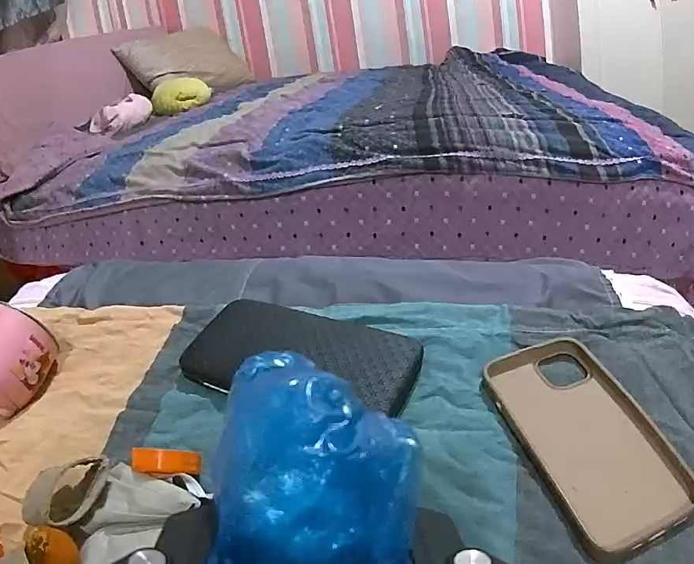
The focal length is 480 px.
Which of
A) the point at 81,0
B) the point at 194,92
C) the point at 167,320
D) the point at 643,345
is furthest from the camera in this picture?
the point at 81,0

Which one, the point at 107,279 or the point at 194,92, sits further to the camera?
the point at 194,92

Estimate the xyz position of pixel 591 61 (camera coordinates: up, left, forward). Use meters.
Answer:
(0.982, -1.069, 1.749)

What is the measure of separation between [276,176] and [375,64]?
1999mm

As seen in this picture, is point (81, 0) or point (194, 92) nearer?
point (194, 92)

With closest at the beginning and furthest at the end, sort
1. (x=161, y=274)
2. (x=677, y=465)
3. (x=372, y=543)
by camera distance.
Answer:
(x=372, y=543) → (x=677, y=465) → (x=161, y=274)

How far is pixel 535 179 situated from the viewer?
75.5cm

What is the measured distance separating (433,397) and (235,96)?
187.1 centimetres

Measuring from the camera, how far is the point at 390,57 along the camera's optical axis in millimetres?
2507

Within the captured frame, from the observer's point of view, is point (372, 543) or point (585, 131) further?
point (585, 131)

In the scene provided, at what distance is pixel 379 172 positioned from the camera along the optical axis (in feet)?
2.674

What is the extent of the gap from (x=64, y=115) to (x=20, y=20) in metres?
0.507

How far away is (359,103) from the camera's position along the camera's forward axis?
118.7cm

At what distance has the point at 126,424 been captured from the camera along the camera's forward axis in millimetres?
285

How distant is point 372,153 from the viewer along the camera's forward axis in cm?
84.1

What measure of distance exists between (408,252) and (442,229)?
7.7 centimetres

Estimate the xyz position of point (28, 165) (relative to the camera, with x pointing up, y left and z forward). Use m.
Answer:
(0.375, 0.917, 1.168)

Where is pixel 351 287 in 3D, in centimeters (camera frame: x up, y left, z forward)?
(-0.5, -0.4, 37.9)

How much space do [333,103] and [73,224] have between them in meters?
0.717

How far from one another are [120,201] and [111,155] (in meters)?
0.263

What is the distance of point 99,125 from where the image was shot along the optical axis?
157.6 cm

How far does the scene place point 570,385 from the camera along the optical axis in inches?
10.61

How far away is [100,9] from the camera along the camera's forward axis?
2.103 m
